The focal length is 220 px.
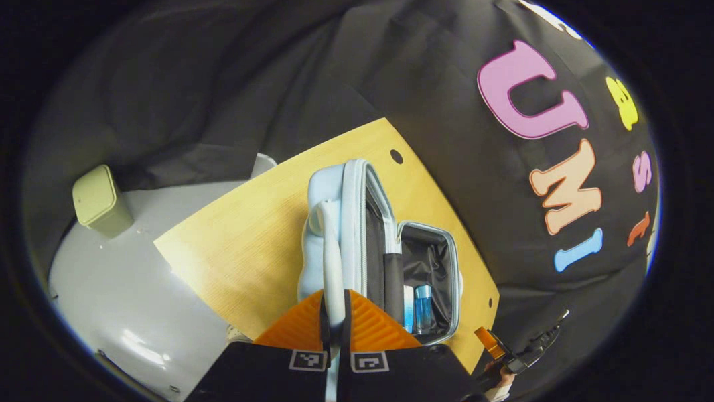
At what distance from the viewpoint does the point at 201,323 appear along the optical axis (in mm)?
611

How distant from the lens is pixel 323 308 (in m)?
0.108

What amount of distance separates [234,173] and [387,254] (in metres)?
1.003

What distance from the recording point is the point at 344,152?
1.748 ft

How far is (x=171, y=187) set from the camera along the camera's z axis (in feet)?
2.498

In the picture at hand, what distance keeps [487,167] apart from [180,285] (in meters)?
1.332

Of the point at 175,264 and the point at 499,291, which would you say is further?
the point at 499,291

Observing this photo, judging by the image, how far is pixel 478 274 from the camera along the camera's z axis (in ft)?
2.569

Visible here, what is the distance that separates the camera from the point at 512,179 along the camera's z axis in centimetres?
58.2

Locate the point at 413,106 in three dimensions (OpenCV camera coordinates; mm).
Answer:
(199, -368, 654)

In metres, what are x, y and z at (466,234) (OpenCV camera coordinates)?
(0.472, 0.156, 0.824)

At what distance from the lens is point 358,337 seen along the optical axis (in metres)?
0.083

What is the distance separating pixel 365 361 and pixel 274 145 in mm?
1194

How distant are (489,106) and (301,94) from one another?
0.717 meters

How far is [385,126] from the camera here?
0.738 metres

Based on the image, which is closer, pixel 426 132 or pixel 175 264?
pixel 175 264

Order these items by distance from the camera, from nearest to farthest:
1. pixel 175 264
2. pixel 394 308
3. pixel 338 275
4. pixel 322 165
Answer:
1. pixel 338 275
2. pixel 175 264
3. pixel 394 308
4. pixel 322 165

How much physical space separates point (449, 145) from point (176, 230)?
30.54 inches

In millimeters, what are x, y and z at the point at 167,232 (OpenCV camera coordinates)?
(-267, 49, 211)

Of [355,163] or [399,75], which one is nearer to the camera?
[355,163]

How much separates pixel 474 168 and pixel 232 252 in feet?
2.430

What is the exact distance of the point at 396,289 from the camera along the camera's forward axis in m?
0.339

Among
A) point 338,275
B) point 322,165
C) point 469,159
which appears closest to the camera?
point 338,275
